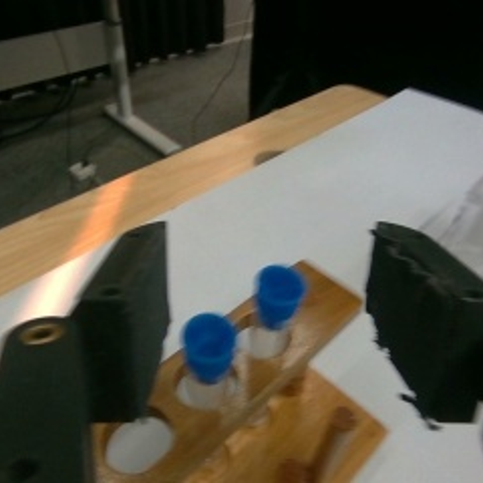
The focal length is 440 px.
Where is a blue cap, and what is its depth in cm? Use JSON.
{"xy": [210, 331], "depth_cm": 12.8}
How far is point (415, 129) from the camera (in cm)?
49.5
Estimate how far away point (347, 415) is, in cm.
16.1
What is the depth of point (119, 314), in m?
0.07
